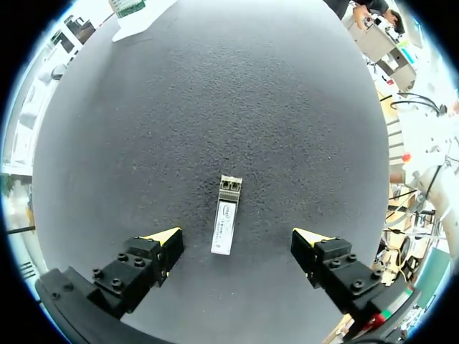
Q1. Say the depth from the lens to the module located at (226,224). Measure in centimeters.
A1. 9.5

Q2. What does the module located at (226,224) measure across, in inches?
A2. 0.5

